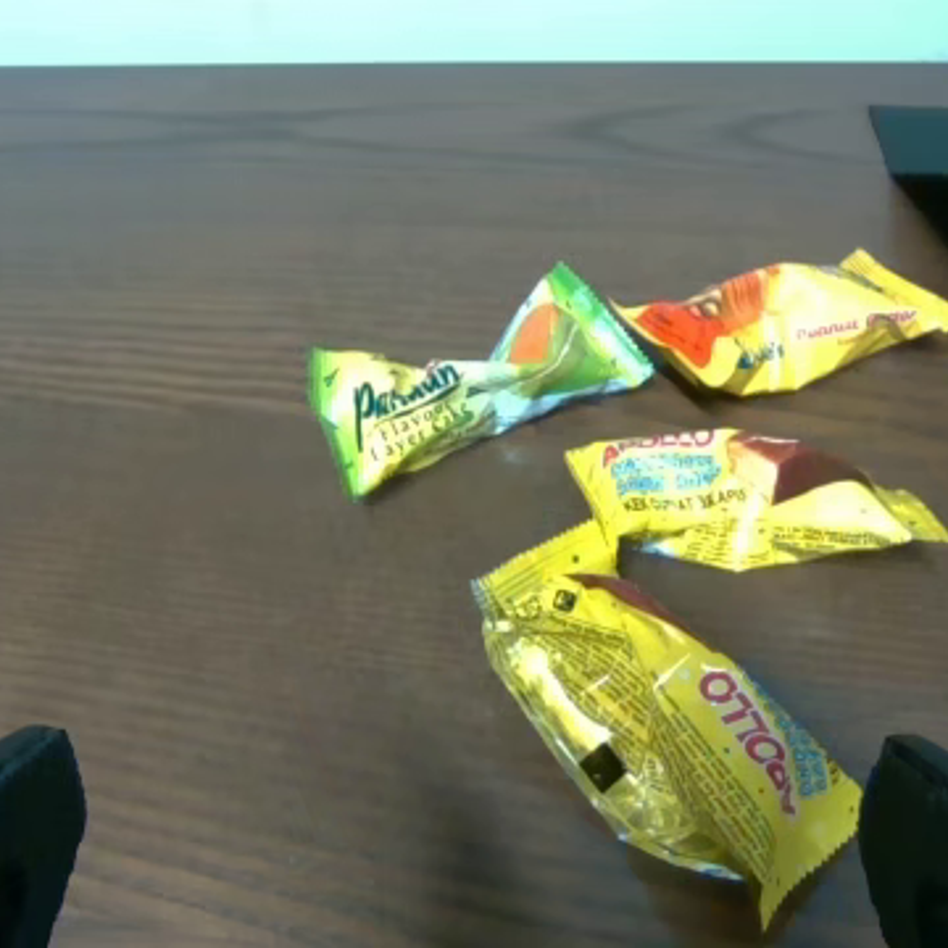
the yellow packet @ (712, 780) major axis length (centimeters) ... 10
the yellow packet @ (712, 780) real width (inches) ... 2
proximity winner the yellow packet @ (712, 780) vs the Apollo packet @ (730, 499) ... yellow packet
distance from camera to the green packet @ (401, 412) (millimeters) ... 293
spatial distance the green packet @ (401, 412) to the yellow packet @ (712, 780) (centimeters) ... 15
